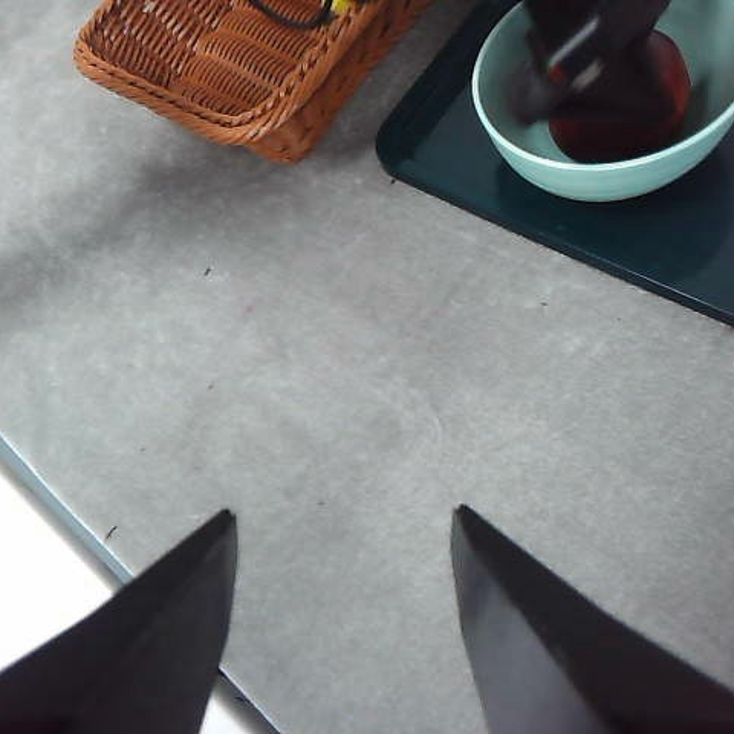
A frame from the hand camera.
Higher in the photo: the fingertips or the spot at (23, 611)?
The fingertips are higher in the photo.
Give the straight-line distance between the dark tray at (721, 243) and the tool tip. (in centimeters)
Estimated at 27.0 cm.
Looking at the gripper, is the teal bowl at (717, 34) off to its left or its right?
That's right.
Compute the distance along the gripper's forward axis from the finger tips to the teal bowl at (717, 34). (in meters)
0.236 m along the approach axis.
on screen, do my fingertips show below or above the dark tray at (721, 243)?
In the 2D image, the fingertips are below the dark tray at (721, 243).
